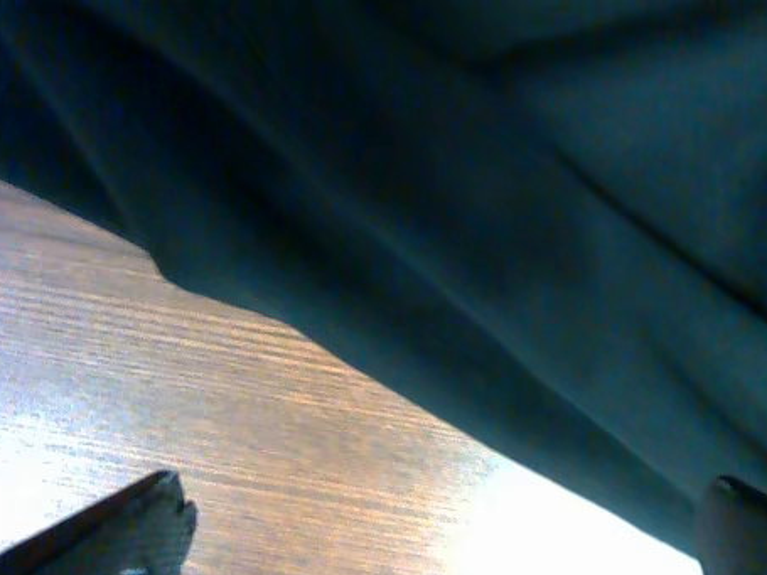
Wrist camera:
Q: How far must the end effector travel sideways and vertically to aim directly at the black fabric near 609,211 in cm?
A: right 4.7 centimeters / up 3.0 centimeters
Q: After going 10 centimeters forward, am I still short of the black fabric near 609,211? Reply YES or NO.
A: NO
